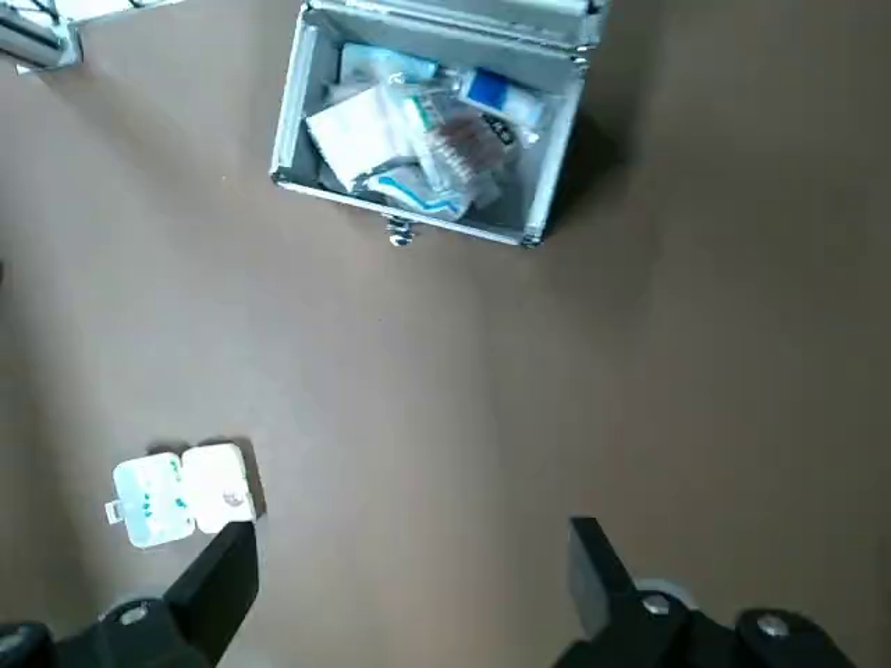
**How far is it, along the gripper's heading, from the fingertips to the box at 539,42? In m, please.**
0.312 meters or so.

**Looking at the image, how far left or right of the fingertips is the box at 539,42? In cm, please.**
That's 8.2 centimeters right.

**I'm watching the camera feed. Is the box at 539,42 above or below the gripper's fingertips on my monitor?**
The box at 539,42 appears above the gripper's fingertips in the shot.

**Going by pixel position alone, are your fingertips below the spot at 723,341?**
Yes.

